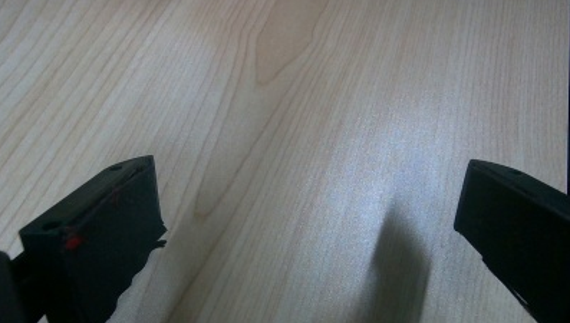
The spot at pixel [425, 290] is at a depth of ten centimetres.
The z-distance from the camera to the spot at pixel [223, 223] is eleven centimetres.
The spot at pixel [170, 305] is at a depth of ten centimetres.
